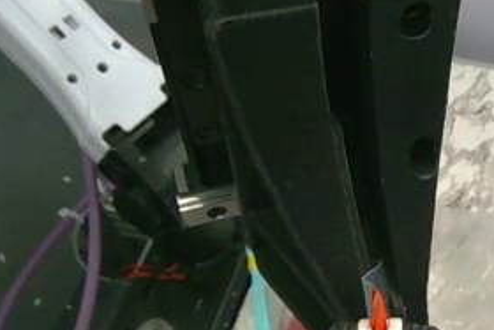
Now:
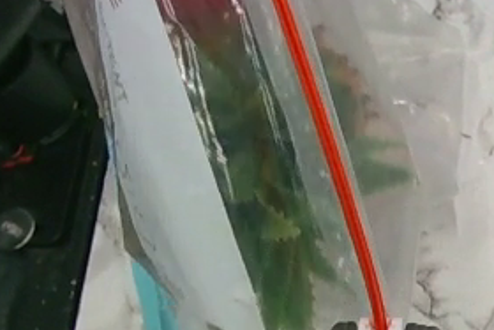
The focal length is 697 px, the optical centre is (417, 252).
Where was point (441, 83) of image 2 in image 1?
out of view
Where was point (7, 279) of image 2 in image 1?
out of view
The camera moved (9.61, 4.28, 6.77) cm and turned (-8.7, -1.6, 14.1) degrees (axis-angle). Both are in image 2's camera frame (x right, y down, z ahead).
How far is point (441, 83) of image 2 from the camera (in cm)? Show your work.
Match in image 1: out of view, so can't triangulate
Estimated depth ≈ 45.5 cm
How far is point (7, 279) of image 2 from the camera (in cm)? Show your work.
Match in image 1: out of view, so can't triangulate
Estimated depth ≈ 44.1 cm
